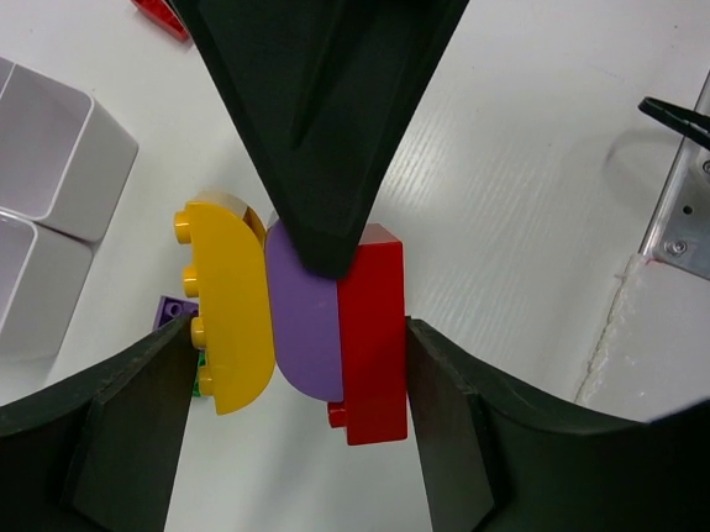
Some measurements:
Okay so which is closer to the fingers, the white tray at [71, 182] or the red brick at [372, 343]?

the red brick

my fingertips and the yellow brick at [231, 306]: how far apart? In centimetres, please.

approx. 2.5 cm

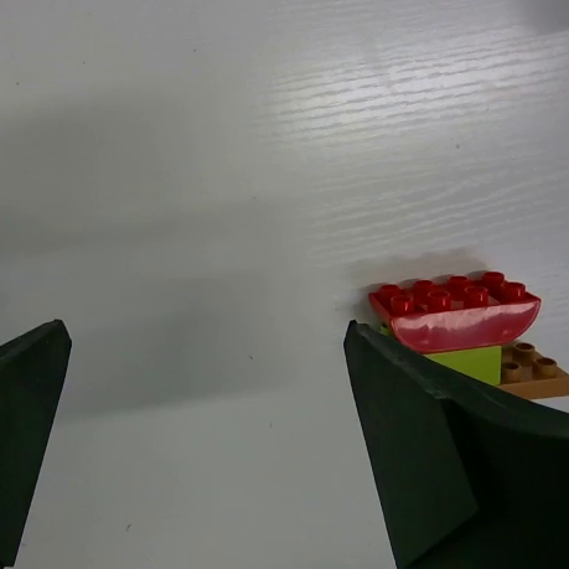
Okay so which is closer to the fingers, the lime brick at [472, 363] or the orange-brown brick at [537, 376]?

the lime brick

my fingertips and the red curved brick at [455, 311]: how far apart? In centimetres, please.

approx. 11.3 cm

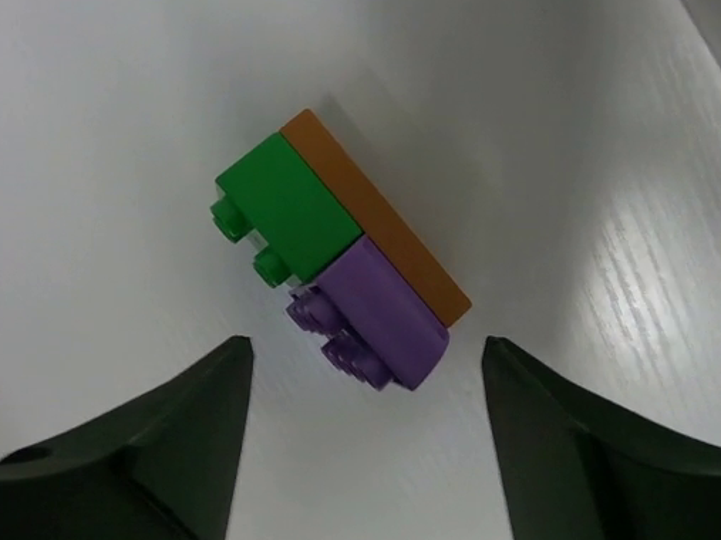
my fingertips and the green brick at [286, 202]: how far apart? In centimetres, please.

approx. 4.6 cm

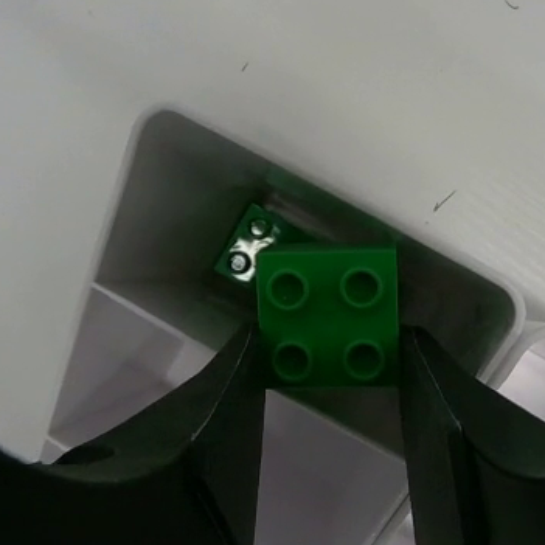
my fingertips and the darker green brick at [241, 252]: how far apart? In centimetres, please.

approx. 9.8 cm

